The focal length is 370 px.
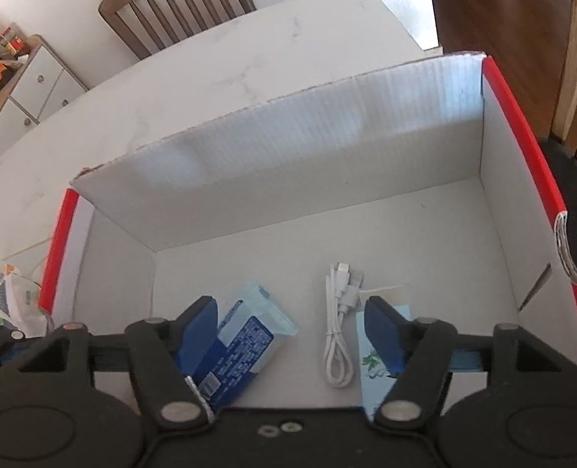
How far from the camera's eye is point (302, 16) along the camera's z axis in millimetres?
410

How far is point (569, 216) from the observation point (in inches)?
18.55

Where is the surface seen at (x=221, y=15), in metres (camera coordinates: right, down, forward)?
(-0.212, -0.677, 1.006)

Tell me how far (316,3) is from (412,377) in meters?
0.48

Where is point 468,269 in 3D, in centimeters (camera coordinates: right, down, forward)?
(11.1, 2.3, 21.2)

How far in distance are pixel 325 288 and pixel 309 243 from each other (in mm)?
40

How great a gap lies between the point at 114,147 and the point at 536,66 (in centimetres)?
145.6

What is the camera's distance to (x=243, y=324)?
0.23m

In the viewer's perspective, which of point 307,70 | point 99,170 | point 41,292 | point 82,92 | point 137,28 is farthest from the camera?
point 82,92

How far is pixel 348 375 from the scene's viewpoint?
21.0 cm

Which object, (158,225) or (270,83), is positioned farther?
(270,83)

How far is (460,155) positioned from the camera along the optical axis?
0.706 ft

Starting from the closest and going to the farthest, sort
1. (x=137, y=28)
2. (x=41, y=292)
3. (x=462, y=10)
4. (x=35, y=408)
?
(x=35, y=408) → (x=41, y=292) → (x=137, y=28) → (x=462, y=10)

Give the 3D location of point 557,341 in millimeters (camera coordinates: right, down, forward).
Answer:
(113, 47, 123)

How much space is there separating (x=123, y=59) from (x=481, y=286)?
1.33 m

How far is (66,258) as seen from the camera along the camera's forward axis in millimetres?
213

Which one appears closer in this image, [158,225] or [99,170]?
[99,170]

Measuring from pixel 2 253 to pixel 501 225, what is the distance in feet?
2.02

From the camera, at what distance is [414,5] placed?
3.417ft

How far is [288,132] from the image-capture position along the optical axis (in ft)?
0.66

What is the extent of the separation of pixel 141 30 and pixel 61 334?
122.7 centimetres

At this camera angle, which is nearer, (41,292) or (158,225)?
(41,292)

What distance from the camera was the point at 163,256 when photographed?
0.31 metres
